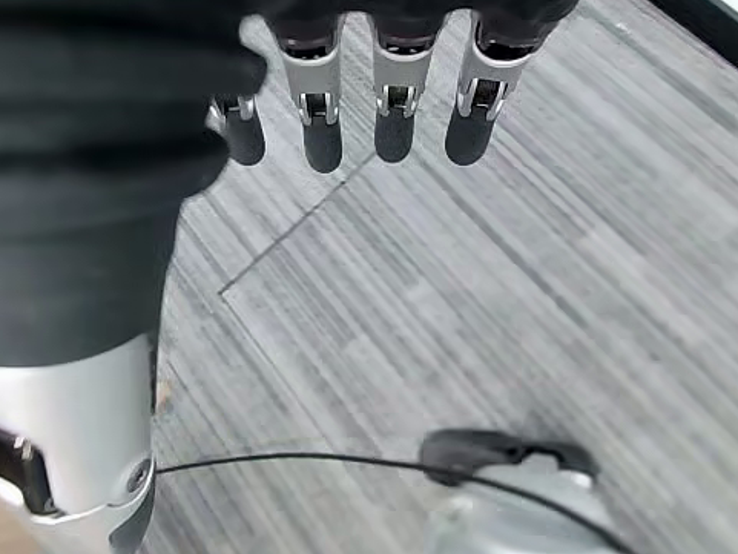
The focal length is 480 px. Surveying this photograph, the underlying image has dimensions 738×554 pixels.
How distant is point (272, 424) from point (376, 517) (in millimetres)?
166

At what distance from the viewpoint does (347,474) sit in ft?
1.99

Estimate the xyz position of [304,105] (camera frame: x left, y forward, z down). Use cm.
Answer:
(2.2, 16.0, -5.8)

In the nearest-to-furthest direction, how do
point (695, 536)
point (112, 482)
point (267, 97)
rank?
point (112, 482) < point (695, 536) < point (267, 97)

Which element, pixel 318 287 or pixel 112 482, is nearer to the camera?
pixel 112 482

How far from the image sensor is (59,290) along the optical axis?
1.92 inches

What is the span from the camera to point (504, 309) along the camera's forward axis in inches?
24.24

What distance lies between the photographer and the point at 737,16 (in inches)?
24.78

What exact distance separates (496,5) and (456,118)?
0.10 meters

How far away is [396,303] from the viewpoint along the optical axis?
0.63m

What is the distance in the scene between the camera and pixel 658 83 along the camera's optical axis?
2.095ft

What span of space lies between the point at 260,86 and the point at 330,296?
1.900 feet

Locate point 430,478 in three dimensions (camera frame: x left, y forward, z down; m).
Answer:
(-0.069, 0.593, 0.235)

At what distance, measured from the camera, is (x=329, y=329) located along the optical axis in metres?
0.64

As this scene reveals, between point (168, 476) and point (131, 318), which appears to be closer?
point (131, 318)

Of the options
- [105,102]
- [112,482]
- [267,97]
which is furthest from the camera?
[267,97]

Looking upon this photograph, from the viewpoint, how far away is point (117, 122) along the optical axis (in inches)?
1.73

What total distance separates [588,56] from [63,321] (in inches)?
28.95

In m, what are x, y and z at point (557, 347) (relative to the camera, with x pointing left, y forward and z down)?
(-0.215, 0.602, 0.081)

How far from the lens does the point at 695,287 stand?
1.957 feet

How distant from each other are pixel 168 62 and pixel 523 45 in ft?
0.34

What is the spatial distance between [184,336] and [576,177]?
549 mm

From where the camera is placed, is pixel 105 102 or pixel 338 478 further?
pixel 338 478
